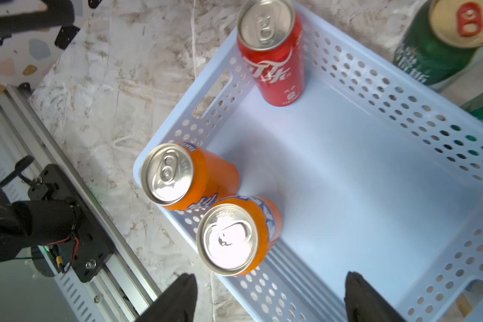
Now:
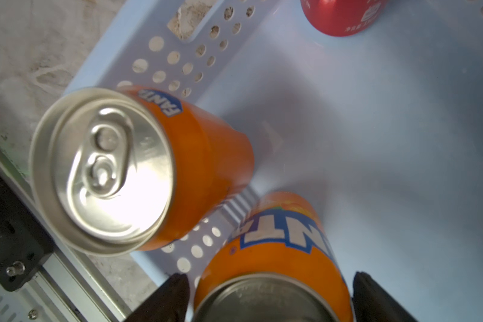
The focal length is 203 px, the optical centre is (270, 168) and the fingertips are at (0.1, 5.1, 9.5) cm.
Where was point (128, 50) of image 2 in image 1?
[175, 125]
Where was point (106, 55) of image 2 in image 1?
[165, 130]
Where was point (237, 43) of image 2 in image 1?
[227, 115]
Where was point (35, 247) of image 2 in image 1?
[104, 248]
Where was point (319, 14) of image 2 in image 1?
[268, 97]
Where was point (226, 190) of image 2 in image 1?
[217, 189]
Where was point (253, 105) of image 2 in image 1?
[238, 147]
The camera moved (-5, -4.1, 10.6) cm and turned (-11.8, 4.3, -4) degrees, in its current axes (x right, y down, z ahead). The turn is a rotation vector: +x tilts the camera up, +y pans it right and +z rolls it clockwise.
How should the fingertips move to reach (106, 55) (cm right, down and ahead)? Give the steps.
Match in image 1: (165, 130)
Lens distortion: small
Corrected for the turn = (165, 130) rotated by (11.8, -4.3, 4) degrees = (141, 73)
Parallax in x = 141 − 106 = 35 px
Pixels from centre = 141 − 270 = -129 px
Depth = (focal length × move right − pixels from centre × move ahead) ÷ parallax = (203 × (-5) − (-129) × 10.6) ÷ 35 = (-1015 − (-1367.4)) ÷ 35 = 352.4 ÷ 35 = 10.1 cm
Right of the camera ≈ -8.2 cm
Down from the camera ≈ -5.3 cm
From the fingertips = (right, down, depth) − fingertips = (-8.2, -5.3, 10.1) − (0.1, 5.1, 9.5) = (-8.3, -10.4, 0.6) cm
If I closed now, would that point be between the fingertips? no
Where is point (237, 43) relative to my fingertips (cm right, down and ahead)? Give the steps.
Match in image 1: (227, 115)
Lens distortion: small
Corrected for the turn = (227, 115) rotated by (11.8, -4.3, 4) degrees = (212, 62)
Parallax in x = 212 − 237 = -25 px
Pixels from centre = 212 − 270 = -58 px
Depth = (focal length × move right − pixels from centre × move ahead) ÷ parallax = (203 × (-5) − (-58) × 10.6) ÷ (-25) = (-1015 − (-614.8)) ÷ (-25) = -400.2 ÷ (-25) = 16.0 cm
Right of the camera ≈ -2.7 cm
Down from the camera ≈ -9.2 cm
From the fingertips = (right, down, depth) − fingertips = (-2.7, -9.2, 16.0) − (0.1, 5.1, 9.5) = (-2.8, -14.3, 6.5) cm
If I closed now, would that point be between the fingertips? no
